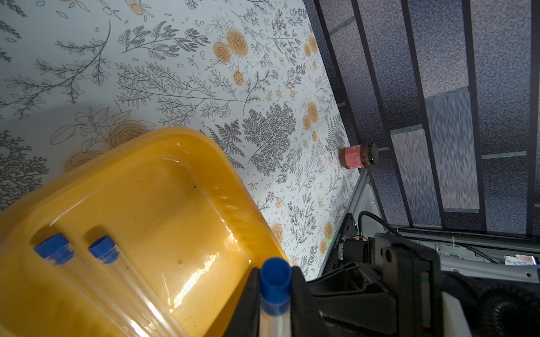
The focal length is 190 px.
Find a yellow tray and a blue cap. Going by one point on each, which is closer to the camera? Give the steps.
Yellow tray: at (160, 193), depth ≈ 20.4 cm
Blue cap: at (104, 250), depth ≈ 16.0 cm
Depths: 16.0 < 20.4
Closer: blue cap
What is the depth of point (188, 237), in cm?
22.0
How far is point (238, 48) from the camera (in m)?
0.303
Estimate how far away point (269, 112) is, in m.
0.342
